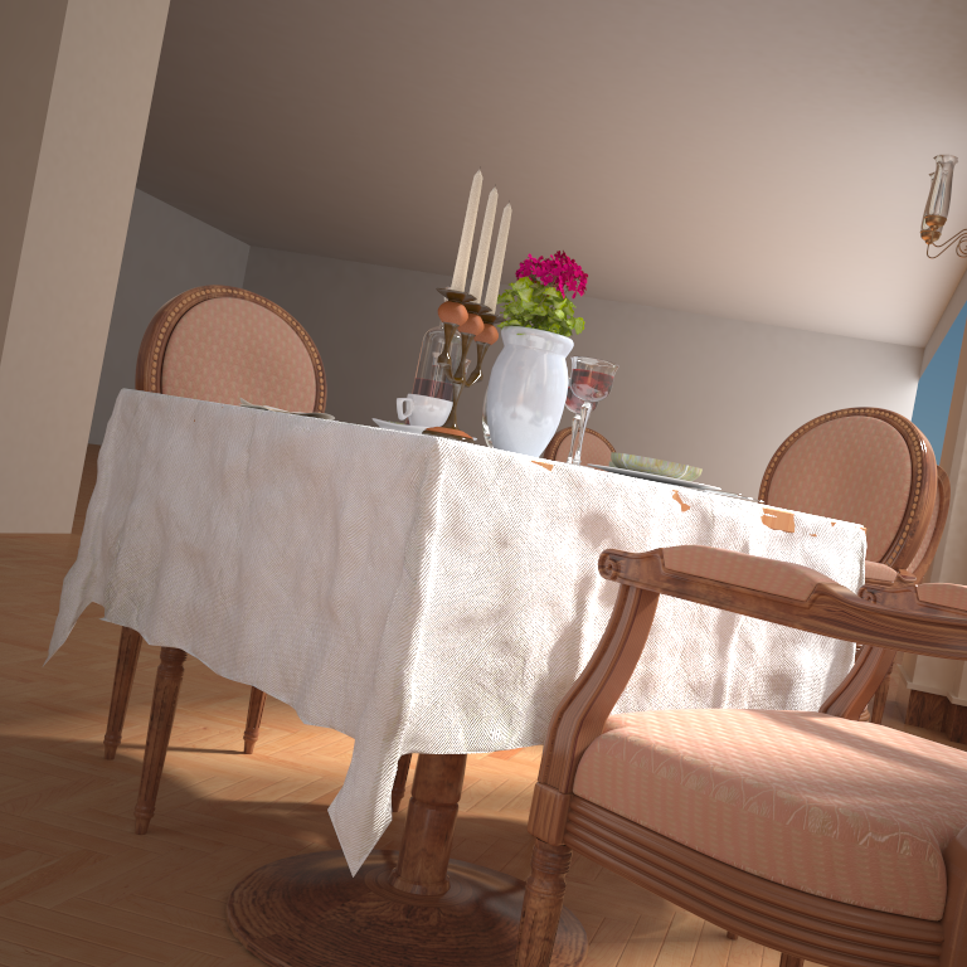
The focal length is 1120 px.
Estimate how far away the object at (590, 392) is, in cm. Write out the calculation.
Endpoints: (595, 358), (569, 463)
Real size ≈ 13.5 cm
Size in pixels = √((595 − 569)² + (463 − 358)²) = 108 px
Depth = focal length × real size / size in pixels = 1120 × 13.5 / 108 = 140.0 cm
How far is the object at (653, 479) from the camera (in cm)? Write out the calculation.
Endpoints: (587, 465), (721, 489)
Real size ≈ 17.1 cm
Size in pixels = √((721 − 587)² + (489 − 465)²) = 136 px
Depth = focal length × real size / size in pixels = 1120 × 17.1 / 136 = 140.8 cm
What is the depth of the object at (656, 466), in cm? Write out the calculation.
Endpoints: (611, 458), (700, 475)
Real size ≈ 11.5 cm
Size in pixels = √((700 − 611)² + (475 − 458)²) = 91 px
Depth = focal length × real size / size in pixels = 1120 × 11.5 / 91 = 141.5 cm
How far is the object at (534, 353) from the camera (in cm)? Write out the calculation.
Endpoints: (559, 250), (527, 455)
Real size ≈ 28.7 cm
Size in pixels = √((559 − 527)² + (455 − 250)²) = 207 px
Depth = focal length × real size / size in pixels = 1120 × 28.7 / 207 = 155.3 cm
